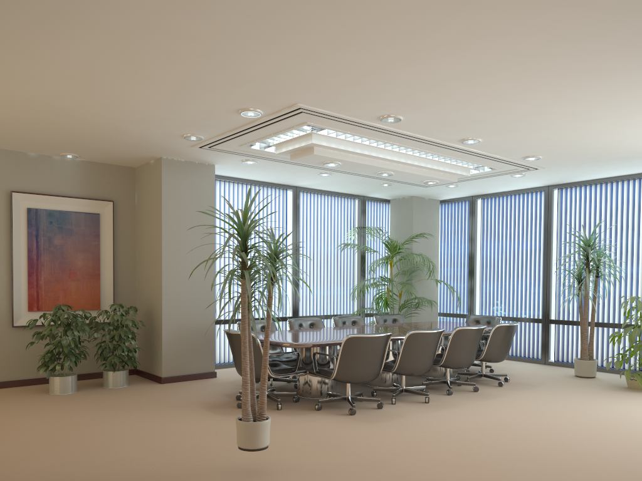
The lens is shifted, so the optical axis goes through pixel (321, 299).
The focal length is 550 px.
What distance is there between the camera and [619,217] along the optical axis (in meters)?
8.58

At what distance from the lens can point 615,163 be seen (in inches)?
299

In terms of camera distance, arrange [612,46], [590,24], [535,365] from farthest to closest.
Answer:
[535,365], [612,46], [590,24]

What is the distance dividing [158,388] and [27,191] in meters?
3.08

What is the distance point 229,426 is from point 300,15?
11.8 feet

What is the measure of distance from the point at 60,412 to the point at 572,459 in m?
4.94

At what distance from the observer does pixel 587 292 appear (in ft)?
26.5

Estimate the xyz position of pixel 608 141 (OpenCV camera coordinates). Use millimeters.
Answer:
(3335, -1828, 6414)

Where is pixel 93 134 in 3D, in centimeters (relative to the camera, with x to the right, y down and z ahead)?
(-257, -186, 625)

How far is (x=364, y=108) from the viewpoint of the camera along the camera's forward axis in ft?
17.1

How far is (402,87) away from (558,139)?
104 inches

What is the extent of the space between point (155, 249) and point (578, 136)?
17.9ft

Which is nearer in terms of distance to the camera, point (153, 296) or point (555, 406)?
point (555, 406)

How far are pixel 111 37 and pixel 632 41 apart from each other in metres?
3.53

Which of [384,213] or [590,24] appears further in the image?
[384,213]

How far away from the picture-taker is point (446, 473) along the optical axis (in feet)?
13.2

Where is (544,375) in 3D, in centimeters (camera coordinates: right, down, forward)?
(337, 115, 835)

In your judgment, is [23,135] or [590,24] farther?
[23,135]

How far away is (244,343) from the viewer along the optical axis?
387cm

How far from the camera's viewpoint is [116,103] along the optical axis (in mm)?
5150

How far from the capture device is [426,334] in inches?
245

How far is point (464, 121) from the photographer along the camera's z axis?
5653 mm

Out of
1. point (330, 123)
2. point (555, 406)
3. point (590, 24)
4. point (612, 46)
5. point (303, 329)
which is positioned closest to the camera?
point (590, 24)
